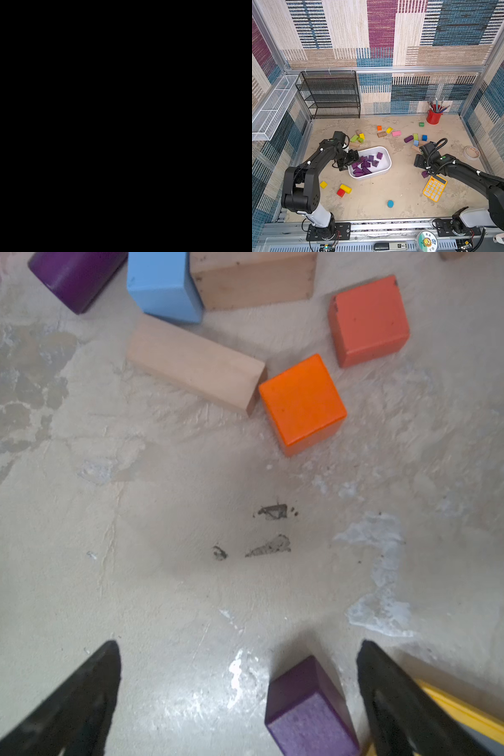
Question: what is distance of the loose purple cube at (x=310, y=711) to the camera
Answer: The depth of the loose purple cube at (x=310, y=711) is 0.121 m.

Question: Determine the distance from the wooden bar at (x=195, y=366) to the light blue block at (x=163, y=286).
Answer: Measured point to point, the wooden bar at (x=195, y=366) and the light blue block at (x=163, y=286) are 0.036 m apart.

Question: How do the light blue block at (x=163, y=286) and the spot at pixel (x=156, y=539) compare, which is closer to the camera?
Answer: The nearer to the camera, of the light blue block at (x=163, y=286) and the spot at pixel (x=156, y=539), is the light blue block at (x=163, y=286).

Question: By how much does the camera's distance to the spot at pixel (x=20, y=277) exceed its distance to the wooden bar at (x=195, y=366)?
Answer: Relative to the wooden bar at (x=195, y=366), the spot at pixel (x=20, y=277) is further back by 0.032 m.

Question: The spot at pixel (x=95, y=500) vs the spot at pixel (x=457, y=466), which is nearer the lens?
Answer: The spot at pixel (x=95, y=500) and the spot at pixel (x=457, y=466) differ in depth, and the closer of them is the spot at pixel (x=457, y=466).

